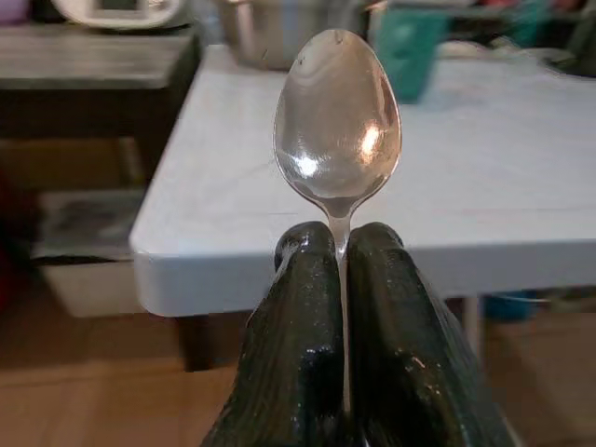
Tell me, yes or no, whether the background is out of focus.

Yes, the background is out of focus.

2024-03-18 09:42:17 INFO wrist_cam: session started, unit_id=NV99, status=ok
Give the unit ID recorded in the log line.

NV99

Find the distance between the point at column 99, row 235 and the point at column 56, row 232. In centimeters, please.

11 centimeters

how far away is the point at column 318, row 47 from the camera in this shot
In centimeters, please.

12 centimeters

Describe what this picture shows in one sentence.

A shiny metal spoon is held upright between two dark gripper fingers, in front of a white table with a metal pot and a green object on it.

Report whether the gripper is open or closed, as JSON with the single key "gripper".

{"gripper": "closed"}

